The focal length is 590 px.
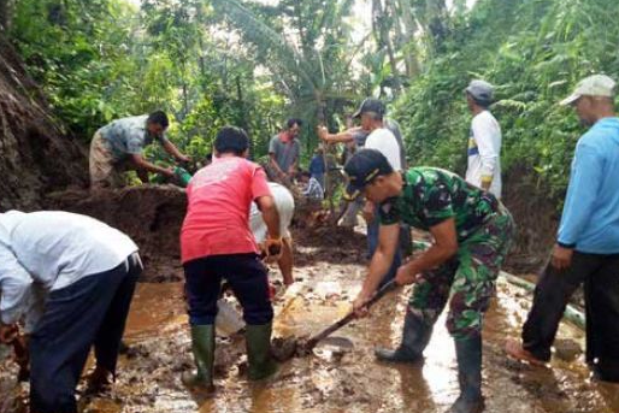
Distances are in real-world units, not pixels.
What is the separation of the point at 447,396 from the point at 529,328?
82 cm

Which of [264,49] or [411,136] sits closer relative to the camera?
[411,136]

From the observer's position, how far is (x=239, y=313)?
16.5 ft

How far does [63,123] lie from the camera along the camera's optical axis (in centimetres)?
727

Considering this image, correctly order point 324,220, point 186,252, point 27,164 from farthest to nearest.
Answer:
point 324,220, point 27,164, point 186,252

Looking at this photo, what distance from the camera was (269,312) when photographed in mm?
3754

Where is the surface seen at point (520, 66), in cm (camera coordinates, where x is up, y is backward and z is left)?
(217, -925, -330)

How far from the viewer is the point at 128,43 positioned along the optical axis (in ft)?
41.2

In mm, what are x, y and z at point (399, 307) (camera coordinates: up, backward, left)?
(-956, -5523, -847)

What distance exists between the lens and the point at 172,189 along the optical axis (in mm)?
6917

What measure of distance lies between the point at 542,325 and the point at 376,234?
2396 millimetres

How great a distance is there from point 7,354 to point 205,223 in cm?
190

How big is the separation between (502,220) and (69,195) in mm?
4666

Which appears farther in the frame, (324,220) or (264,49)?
(264,49)

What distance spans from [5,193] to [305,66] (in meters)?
13.6

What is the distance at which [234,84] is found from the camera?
708 inches

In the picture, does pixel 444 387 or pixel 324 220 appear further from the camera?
pixel 324 220

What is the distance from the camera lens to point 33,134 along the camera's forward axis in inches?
247

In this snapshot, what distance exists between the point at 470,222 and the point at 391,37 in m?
20.6

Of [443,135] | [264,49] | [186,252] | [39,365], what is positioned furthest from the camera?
[264,49]

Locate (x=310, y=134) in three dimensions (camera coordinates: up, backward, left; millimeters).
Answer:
(2246, -18434, -20)

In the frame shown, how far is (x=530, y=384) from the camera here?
12.2 ft

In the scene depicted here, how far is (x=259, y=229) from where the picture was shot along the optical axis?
5.11 metres
